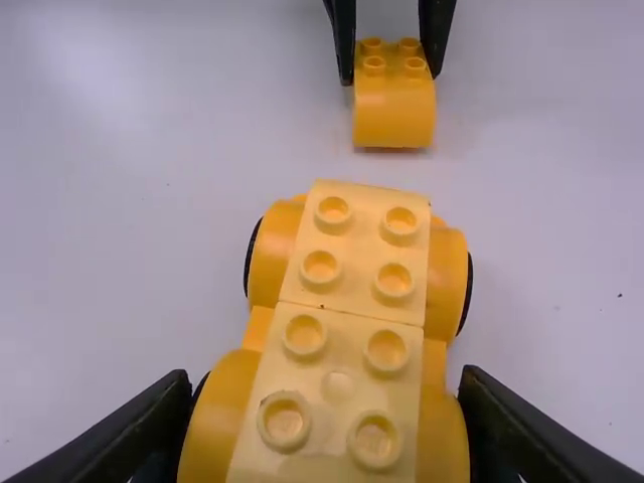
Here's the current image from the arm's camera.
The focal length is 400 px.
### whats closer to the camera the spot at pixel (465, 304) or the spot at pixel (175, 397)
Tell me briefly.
Going with the spot at pixel (175, 397).

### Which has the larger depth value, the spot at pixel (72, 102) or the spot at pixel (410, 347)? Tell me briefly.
The spot at pixel (72, 102) is farther.

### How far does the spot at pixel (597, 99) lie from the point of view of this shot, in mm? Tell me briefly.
194 millimetres.

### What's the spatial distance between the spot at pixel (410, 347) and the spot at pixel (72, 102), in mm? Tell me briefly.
Estimated: 195 millimetres.

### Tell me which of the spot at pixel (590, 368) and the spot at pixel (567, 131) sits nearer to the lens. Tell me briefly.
That would be the spot at pixel (590, 368).

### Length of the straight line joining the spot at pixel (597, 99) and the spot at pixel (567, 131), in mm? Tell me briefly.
Around 35 millimetres, point to point.

